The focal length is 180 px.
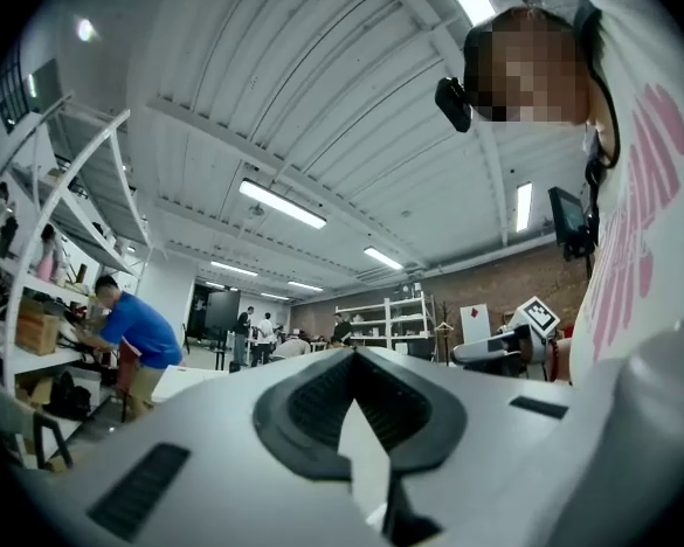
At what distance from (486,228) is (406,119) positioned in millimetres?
2763

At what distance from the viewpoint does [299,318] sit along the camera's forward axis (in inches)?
246.31

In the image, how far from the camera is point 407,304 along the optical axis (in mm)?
4256

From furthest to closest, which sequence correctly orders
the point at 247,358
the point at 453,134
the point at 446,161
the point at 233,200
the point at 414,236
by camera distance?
the point at 247,358 → the point at 414,236 → the point at 233,200 → the point at 446,161 → the point at 453,134

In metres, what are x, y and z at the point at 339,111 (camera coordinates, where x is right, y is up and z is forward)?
(-0.042, 1.506, 1.259)

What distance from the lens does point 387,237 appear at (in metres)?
3.030

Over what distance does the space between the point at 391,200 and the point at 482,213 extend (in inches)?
66.60

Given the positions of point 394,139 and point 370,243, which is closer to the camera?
point 394,139

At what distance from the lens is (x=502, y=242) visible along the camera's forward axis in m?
3.142

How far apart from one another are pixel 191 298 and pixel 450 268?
299.07 inches

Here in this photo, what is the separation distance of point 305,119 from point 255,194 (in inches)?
39.13

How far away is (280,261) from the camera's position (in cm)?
465.2

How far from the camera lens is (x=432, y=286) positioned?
4.155 metres

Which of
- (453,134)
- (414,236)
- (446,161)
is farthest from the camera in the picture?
(414,236)

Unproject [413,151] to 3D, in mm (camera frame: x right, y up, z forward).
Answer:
(786, 1363, 1603)

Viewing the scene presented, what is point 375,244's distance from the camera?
11.894ft

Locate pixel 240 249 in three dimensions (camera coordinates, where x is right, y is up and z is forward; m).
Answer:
(-2.532, 0.570, 4.024)

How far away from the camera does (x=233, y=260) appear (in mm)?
4650

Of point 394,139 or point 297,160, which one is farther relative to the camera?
point 297,160

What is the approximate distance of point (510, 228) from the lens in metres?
2.585

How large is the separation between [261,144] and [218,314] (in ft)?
9.798

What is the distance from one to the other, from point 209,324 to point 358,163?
385.0 cm

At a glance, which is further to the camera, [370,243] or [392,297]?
[392,297]
